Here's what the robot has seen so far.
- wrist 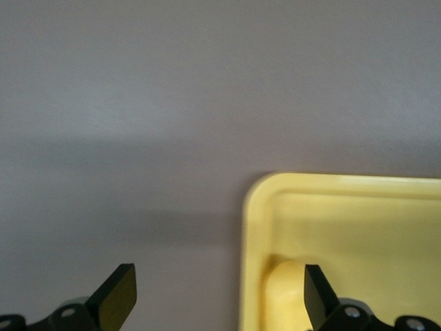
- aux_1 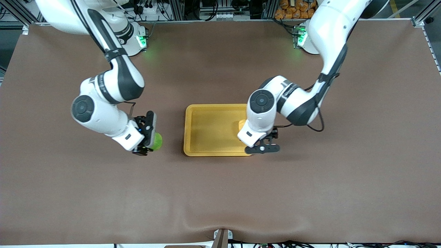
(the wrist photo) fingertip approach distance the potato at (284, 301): 0.081 m.
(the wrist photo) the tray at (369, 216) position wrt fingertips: 0.140 m right / 0.010 m up / 0.121 m forward.
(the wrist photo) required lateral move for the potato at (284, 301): Right.
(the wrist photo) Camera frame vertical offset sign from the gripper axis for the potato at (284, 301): Down.
